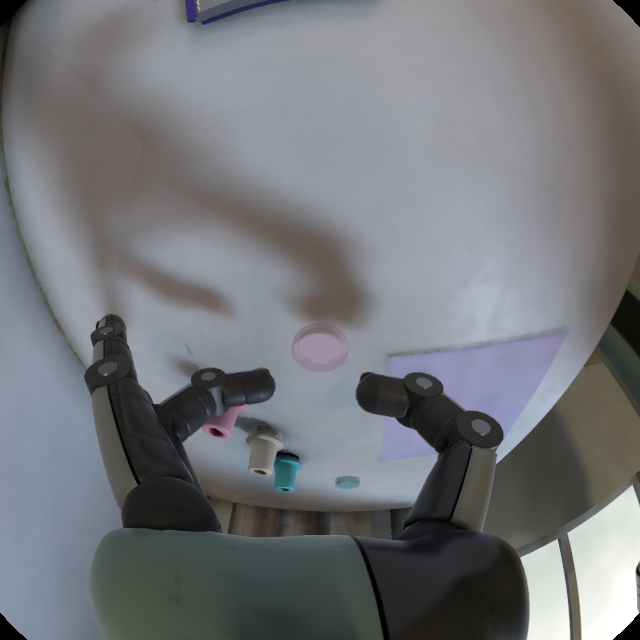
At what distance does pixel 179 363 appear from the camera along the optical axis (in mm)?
166

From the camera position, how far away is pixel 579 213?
3.42 inches

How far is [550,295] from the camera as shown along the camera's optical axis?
0.12m

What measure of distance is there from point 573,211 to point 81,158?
0.27m

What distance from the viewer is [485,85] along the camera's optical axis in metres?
0.06

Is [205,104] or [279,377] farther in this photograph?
[279,377]

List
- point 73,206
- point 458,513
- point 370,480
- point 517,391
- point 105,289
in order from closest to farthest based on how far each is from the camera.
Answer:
point 458,513 < point 73,206 < point 105,289 < point 517,391 < point 370,480

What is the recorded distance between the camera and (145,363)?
170 millimetres

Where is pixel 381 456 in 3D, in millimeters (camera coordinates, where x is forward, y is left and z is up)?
(239, -63, -140)

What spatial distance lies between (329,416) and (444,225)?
15.6cm

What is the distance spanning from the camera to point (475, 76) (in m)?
0.06

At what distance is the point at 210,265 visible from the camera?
121 millimetres

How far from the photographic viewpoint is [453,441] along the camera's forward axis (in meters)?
0.08

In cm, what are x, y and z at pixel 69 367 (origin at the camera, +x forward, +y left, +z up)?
(16.5, 23.9, -4.5)

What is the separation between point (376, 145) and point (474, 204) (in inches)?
2.04

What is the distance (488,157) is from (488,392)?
17.2 centimetres

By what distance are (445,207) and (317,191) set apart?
5.7 centimetres

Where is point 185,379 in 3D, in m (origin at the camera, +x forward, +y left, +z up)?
(0.177, 0.102, -0.045)

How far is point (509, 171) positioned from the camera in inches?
3.31

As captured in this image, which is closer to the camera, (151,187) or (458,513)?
(458,513)

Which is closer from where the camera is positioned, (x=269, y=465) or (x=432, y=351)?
(x=432, y=351)

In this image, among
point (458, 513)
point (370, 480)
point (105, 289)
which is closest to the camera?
point (458, 513)

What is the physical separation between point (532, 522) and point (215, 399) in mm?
904
